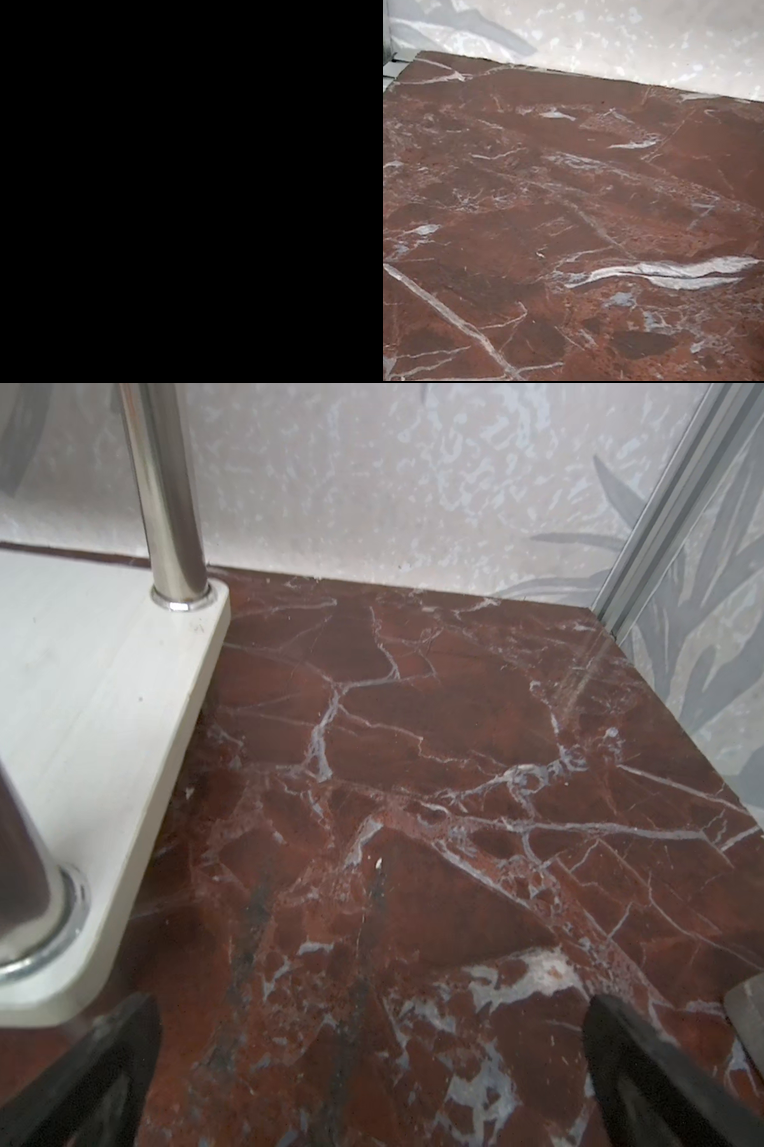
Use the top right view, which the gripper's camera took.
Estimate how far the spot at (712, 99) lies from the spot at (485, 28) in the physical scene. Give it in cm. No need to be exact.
around 19 cm

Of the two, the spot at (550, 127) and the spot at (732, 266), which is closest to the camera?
the spot at (732, 266)

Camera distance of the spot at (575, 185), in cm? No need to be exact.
around 32 cm

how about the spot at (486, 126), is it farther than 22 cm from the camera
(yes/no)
yes

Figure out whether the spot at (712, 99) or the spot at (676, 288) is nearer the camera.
the spot at (676, 288)

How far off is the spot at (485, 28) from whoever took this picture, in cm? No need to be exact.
around 47 cm

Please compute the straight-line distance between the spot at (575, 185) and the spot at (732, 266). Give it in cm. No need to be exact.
around 10 cm

